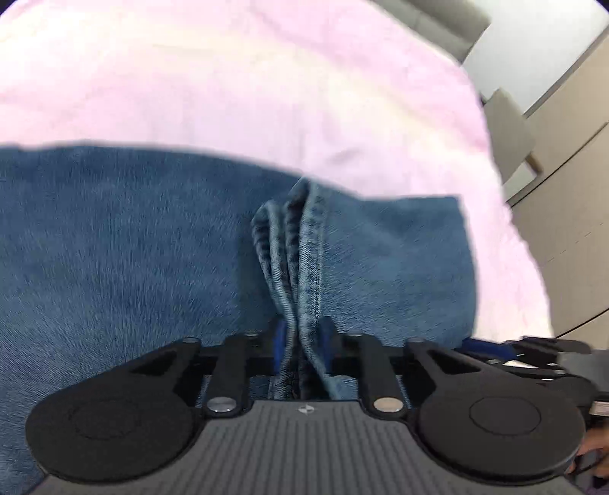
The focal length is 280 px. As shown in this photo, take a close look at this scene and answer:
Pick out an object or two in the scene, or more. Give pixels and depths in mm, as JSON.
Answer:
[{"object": "pants", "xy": [297, 248], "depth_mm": 155}, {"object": "pink cover", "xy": [267, 76], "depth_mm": 306}, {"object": "grey chair", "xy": [510, 126], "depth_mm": 860}]

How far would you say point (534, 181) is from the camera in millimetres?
1208

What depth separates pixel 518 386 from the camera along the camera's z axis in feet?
0.181

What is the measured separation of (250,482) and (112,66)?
0.355 meters

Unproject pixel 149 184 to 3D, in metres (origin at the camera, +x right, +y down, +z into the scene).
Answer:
(-0.103, -0.045, 0.160)

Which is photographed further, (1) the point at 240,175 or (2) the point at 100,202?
(1) the point at 240,175

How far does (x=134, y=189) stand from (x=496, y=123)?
3.967 feet

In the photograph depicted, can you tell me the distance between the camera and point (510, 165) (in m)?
0.968

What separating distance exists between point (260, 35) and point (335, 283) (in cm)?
46.1

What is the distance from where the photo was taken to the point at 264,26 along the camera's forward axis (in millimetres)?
410

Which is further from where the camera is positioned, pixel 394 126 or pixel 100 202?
pixel 394 126

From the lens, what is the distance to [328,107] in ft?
1.093

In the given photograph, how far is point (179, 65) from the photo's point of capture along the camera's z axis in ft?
0.807

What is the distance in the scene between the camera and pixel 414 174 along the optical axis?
356 mm

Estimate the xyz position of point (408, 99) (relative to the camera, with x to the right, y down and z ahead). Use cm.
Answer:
(21.5, -32.6, 51.2)

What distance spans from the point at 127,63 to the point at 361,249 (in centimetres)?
31.4

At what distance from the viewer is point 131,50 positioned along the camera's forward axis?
0.224 meters

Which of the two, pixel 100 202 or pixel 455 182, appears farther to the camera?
pixel 455 182
